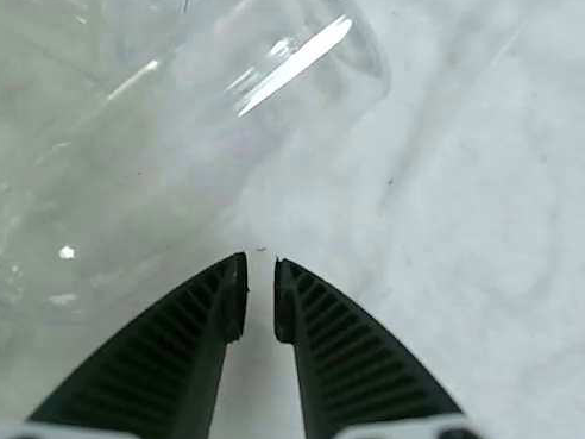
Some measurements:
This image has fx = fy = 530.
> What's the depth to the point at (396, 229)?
About 165 millimetres.
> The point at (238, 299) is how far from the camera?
About 129 millimetres.
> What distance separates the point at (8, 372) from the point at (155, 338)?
About 86 millimetres.
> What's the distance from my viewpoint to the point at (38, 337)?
About 162 millimetres.
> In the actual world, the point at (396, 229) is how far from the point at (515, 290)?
About 39 millimetres.
